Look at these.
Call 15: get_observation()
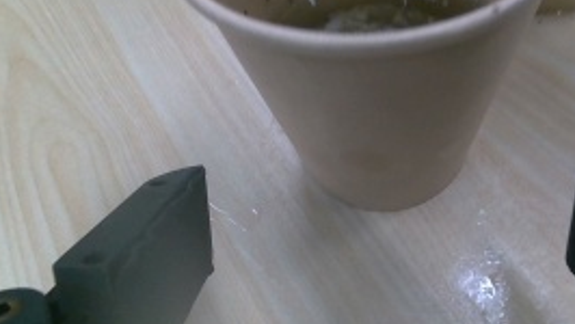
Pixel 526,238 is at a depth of 0.126 m.
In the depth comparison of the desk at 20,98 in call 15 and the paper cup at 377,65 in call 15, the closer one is the paper cup.
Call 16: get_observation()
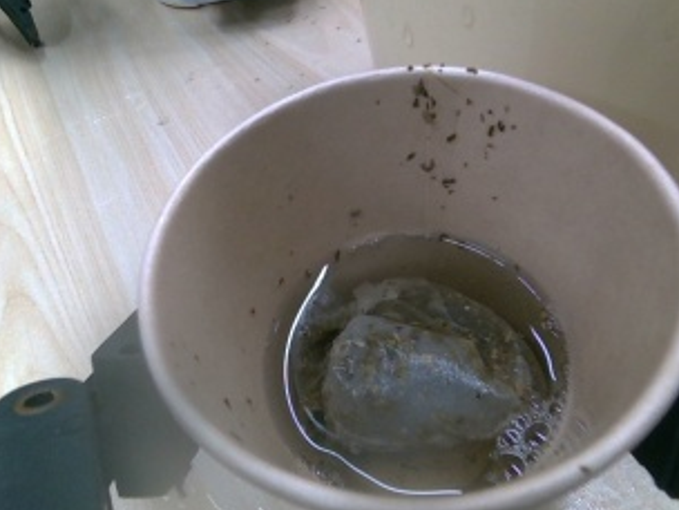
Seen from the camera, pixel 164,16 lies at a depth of 0.302 m.
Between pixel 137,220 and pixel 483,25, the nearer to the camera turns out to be pixel 483,25.
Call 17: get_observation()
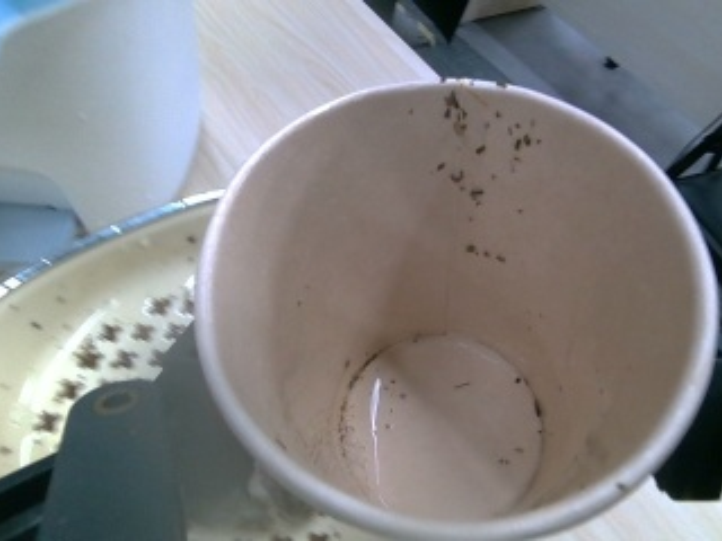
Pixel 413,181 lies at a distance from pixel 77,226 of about 0.259 m.
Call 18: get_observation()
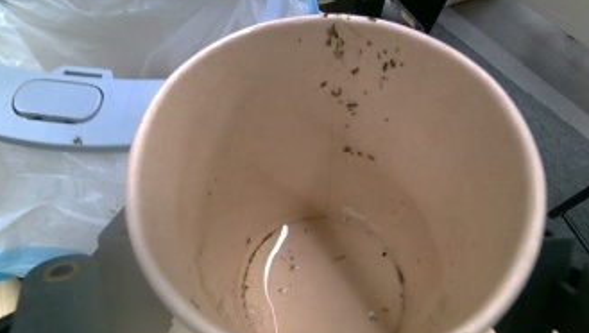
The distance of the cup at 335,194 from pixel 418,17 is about 1.480 m.
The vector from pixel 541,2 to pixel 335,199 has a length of 1.643 m.
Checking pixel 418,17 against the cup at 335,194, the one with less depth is the cup at 335,194.
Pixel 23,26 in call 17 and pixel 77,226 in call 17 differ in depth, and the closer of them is pixel 23,26 in call 17.
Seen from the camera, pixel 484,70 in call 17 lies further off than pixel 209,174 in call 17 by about 1.294 m.
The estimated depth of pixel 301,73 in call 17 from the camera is 0.448 m.
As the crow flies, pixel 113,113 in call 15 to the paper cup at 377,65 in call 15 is 0.135 m.
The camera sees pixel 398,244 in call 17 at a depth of 0.120 m.
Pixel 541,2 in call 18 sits 1.418 m from the camera.
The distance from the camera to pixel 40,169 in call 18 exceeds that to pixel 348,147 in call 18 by 0.059 m.
